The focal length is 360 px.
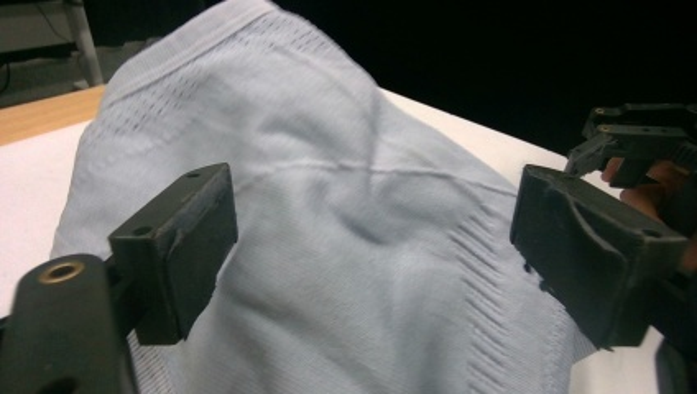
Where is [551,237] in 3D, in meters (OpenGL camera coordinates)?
(0.052, -0.010, -0.091)

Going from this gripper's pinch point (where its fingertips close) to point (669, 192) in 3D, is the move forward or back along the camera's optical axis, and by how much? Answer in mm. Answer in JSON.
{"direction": "forward", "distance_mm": 151}

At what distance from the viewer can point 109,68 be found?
1.79 meters

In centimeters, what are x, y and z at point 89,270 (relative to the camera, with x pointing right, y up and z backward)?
(-4.8, -1.4, -6.6)

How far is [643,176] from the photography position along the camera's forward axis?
24.5 cm

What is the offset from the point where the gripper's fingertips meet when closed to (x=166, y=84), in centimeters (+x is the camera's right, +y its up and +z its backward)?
(-9.9, 5.7, -6.2)

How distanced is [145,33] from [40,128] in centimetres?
215.8

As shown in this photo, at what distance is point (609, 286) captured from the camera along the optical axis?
7.3cm

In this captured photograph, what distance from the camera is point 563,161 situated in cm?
41.3

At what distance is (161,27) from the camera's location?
213.2cm

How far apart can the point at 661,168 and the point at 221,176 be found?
0.31m

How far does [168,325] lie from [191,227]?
2.1 centimetres

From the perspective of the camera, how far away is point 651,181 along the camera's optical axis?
272mm

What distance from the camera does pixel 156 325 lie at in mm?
73

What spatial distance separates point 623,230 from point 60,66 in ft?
7.69

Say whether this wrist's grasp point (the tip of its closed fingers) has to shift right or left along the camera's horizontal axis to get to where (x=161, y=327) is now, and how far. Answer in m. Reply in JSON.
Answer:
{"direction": "left", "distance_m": 0.048}

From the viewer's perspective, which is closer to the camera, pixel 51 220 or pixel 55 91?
pixel 51 220

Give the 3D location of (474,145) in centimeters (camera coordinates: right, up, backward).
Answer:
(14.4, 6.0, -40.8)

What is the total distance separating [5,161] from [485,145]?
44.0 cm

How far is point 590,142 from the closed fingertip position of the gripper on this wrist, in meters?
0.18

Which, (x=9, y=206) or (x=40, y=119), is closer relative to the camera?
(x=9, y=206)

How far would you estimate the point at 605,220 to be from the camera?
2.98 inches

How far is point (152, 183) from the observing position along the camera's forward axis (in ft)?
0.57

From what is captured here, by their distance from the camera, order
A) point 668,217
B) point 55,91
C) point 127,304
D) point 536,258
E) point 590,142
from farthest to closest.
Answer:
point 55,91 > point 668,217 > point 590,142 > point 536,258 > point 127,304

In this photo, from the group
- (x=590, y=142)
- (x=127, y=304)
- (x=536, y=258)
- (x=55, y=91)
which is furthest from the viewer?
(x=55, y=91)

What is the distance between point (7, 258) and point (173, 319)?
0.20 metres

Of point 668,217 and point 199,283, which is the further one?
point 668,217
